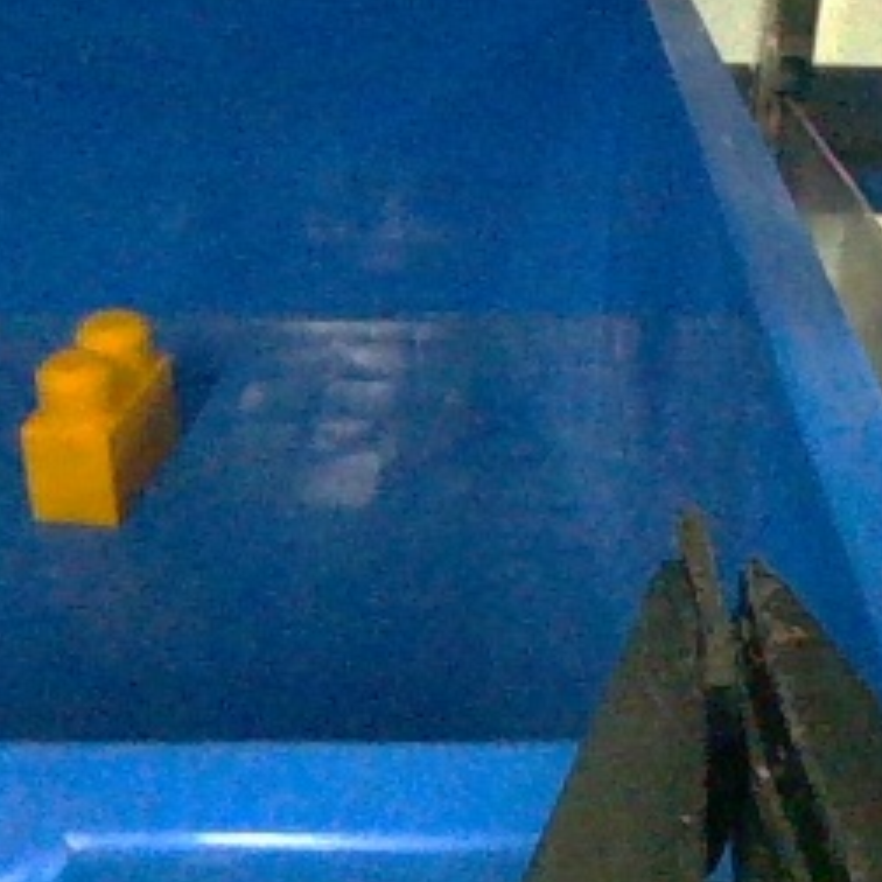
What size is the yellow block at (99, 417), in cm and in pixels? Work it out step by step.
True size ≈ 7.8 cm
Edges: (99, 313), (99, 526)
Size in the image = 526 - 313 = 213 px
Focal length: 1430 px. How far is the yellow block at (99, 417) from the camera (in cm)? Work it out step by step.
Depth = focal length · true size / size in the image = 1430 · 7.8 / 213 = 52.4 cm
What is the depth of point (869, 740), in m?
0.079
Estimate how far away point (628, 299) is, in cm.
56.6
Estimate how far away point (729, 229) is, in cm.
32.8
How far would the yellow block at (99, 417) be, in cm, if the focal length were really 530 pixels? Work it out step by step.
Depth = focal length · true size / size in the image = 530 · 7.8 / 213 = 19.4 cm
